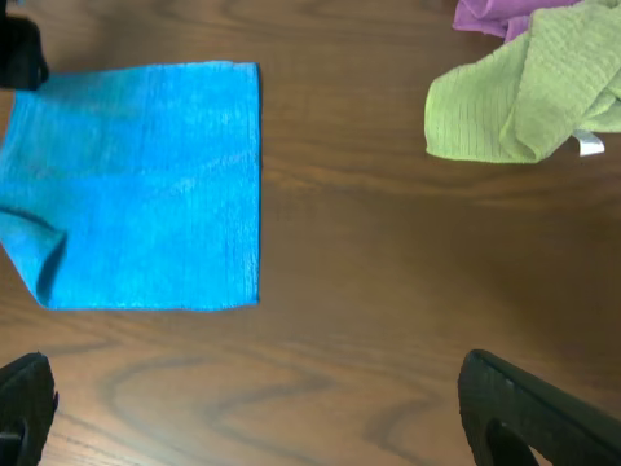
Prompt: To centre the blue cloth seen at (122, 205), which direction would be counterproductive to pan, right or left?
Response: right

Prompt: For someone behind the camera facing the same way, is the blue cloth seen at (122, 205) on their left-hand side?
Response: yes

